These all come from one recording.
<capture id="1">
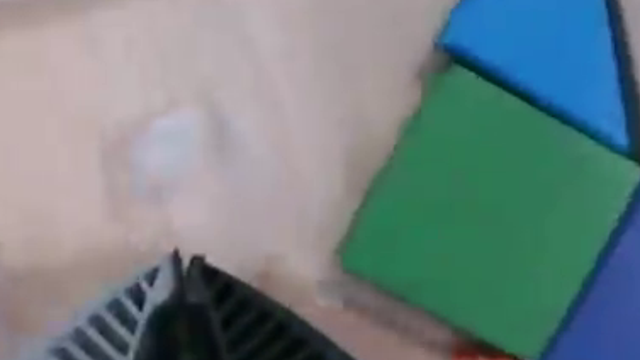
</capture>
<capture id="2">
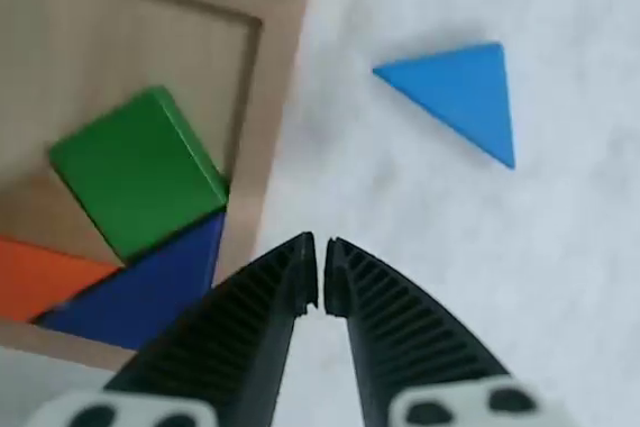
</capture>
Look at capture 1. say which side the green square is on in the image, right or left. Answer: right
